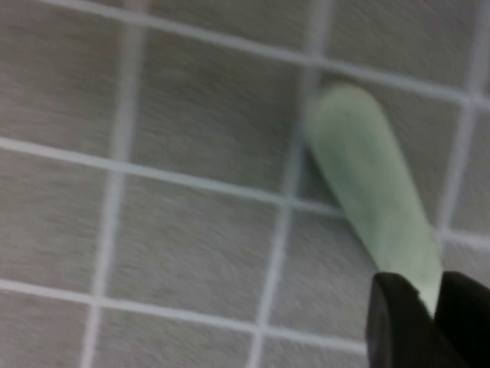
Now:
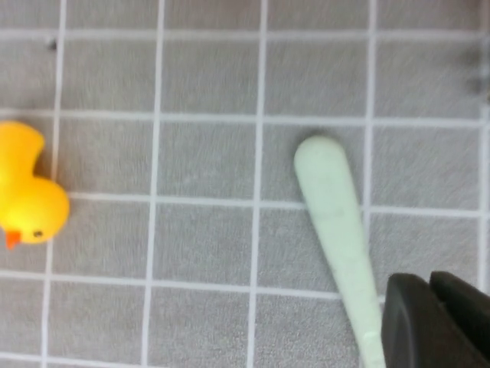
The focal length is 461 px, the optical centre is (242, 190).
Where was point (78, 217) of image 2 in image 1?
out of view
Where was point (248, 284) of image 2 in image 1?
[114, 156]
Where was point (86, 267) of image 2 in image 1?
out of view
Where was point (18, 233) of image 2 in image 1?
out of view
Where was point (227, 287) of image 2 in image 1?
[78, 155]
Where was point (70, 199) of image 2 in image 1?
out of view
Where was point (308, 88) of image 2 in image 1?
out of view
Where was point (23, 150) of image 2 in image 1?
out of view
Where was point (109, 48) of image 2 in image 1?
out of view
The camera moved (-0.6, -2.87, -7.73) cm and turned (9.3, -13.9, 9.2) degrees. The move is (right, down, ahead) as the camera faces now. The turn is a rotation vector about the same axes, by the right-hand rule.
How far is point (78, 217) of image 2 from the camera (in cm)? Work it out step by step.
In image 1: out of view, so can't triangulate
Estimated depth ≈ 23.3 cm
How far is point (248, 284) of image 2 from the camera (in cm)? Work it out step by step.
In image 1: (114, 156)
Lens distortion: small
Corrected for the turn = (114, 156) rotated by (-9.3, 13.9, -9.2) degrees = (231, 242)
Shift in y = 242 - 284 = -42 px
Pixels from centre = 242 - 190 = 52 px
Depth = (focal length × move down - pixels from centre × move ahead) / shift = (461 × (-2.87) - 52 × (-7.73)) / (-42) = (-1323.07 - (-401.96)) / (-42) = -921.11 / (-42) = 21.9 cm
